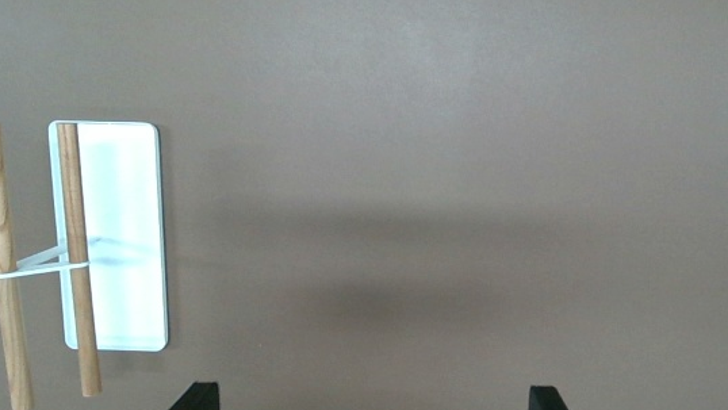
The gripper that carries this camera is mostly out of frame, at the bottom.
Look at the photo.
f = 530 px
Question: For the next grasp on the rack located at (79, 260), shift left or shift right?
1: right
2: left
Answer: 2: left

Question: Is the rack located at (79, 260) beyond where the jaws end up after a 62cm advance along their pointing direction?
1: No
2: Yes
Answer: 1: No

